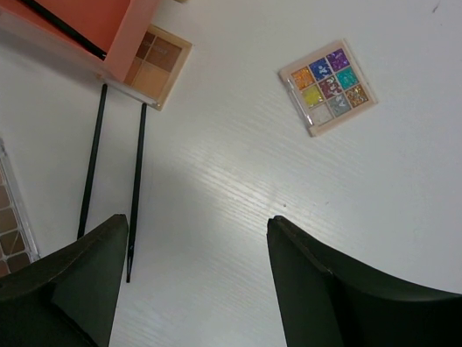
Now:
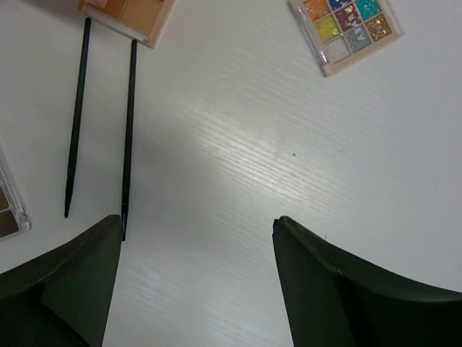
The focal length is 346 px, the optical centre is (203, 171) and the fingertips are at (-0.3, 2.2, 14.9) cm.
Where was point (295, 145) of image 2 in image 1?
[286, 196]
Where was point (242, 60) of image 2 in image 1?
[238, 122]
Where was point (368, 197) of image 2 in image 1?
[353, 245]
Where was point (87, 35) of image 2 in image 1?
[103, 98]
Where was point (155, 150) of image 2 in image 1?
[159, 200]
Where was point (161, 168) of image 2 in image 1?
[165, 216]
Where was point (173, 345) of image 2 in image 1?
out of view
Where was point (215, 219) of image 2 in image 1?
[213, 263]
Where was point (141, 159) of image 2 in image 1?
[147, 207]
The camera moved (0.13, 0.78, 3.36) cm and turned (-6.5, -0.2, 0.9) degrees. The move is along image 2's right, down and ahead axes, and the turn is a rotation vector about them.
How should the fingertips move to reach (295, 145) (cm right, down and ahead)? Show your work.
In image 1: (286, 196)
Lens distortion: small, but there's too little parallax to triangulate reliably
Depth by eye ~ 29.0 cm
Right of the camera = (x - centre x) * depth / focal length = (295 - 203) * 29.0 / 346 = 7.7 cm
Down from the camera = (y - centre y) * depth / focal length = (145 - 171) * 29.0 / 346 = -2.2 cm
Offset = (right, down, depth) - fingertips = (7.7, -2.2, 29.0) - (-0.3, 2.2, 14.9) = (8.0, -4.4, 14.1) cm
Between the fingers? no
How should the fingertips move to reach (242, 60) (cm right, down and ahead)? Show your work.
In image 1: (238, 122)
Lens distortion: small
Without the rotation = (238, 122) rotated by (6.5, 0.2, -0.9) degrees = (239, 81)
Disparity in y = 81 - 60 = 21 px
Pixels from centre = 81 - 171 = -90 px
Depth = (focal length * move down - pixels from centre * move ahead) / disparity = (346 * 0.78 - (-90) * 3.36) / 21 = (269.88 - (-302.4)) / 21 = 572.28 / 21 = 27.3 cm
Right of the camera = (x - centre x) * depth / focal length = (242 - 203) * 27.3 / 346 = 3.1 cm
Down from the camera = (y - centre y) * depth / focal length = (60 - 171) * 27.3 / 346 = -8.8 cm
Offset = (right, down, depth) - fingertips = (3.1, -8.8, 27.3) - (-0.3, 2.2, 14.9) = (3.4, -11.0, 12.4) cm
Between the fingers? no
